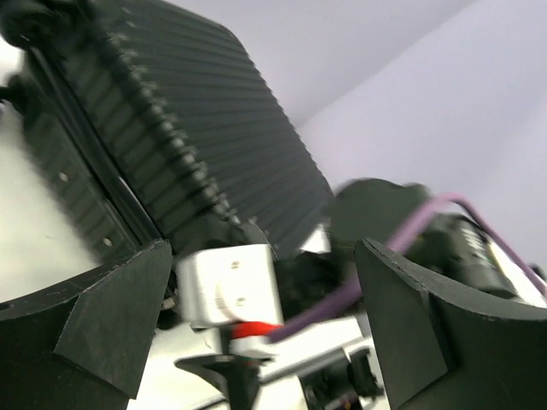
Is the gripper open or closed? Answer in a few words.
It is open.
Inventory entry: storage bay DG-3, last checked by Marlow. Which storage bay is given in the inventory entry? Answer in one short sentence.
The storage bay is DG-3.
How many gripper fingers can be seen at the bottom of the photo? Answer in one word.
Two
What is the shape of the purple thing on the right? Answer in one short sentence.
It is a long, thin, curved strip.
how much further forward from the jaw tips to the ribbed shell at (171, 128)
Around 7.3 inches.
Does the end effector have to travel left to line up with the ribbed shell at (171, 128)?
Yes.
